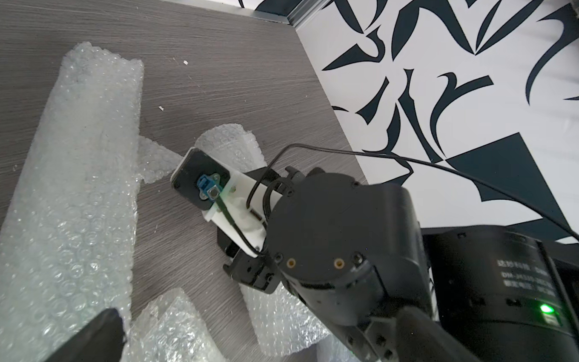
Q1. Point (x=208, y=264) from point (x=439, y=114), distance, in meters? Round it.
A1. 0.60m

Q2. distance from point (x=463, y=24) to point (x=354, y=146), in meters? Round it.
A2. 0.33m

Q3. I'm wondering how far point (x=202, y=256) is from point (x=195, y=43). I need it in meters. Round it.
A3. 0.33m

Q4. From where the camera stands, is point (x=439, y=114) or point (x=389, y=350) closer?
A4. point (x=389, y=350)

Q5. Compute the depth of point (x=463, y=24) in camera coordinates. I need it in meters. Round it.
A5. 0.62m

Q6. From this vantage point, how far off is point (x=208, y=264), in meters? Round it.
A6. 0.35m

Q7. Let me know the depth of point (x=195, y=43). I need it in meters. Round it.
A7. 0.46m

Q8. At what distance from the camera does point (x=354, y=146) appear, in meters? Round it.
A8. 0.80m

